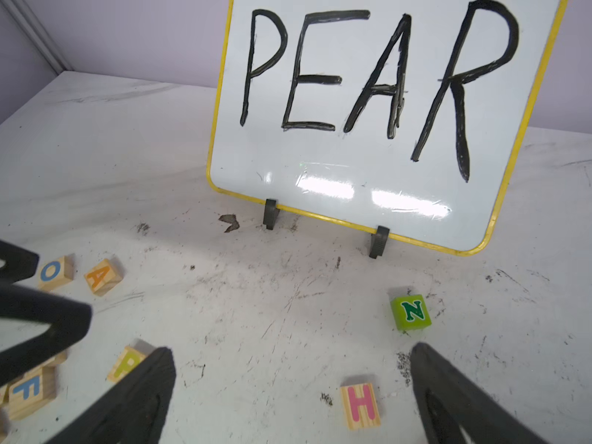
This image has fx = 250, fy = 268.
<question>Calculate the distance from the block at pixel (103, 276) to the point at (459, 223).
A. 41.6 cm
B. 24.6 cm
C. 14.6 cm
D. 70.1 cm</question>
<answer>A. 41.6 cm</answer>
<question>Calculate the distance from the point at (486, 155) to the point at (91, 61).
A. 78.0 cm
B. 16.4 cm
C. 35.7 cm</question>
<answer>A. 78.0 cm</answer>
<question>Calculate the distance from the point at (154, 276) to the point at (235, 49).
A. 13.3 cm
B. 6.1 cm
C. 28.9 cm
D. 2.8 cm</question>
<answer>C. 28.9 cm</answer>
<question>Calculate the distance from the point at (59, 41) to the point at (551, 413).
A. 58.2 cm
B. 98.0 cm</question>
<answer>B. 98.0 cm</answer>
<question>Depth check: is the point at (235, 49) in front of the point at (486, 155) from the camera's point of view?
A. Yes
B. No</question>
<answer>B. No</answer>
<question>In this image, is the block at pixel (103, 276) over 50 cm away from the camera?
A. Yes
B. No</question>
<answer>B. No</answer>
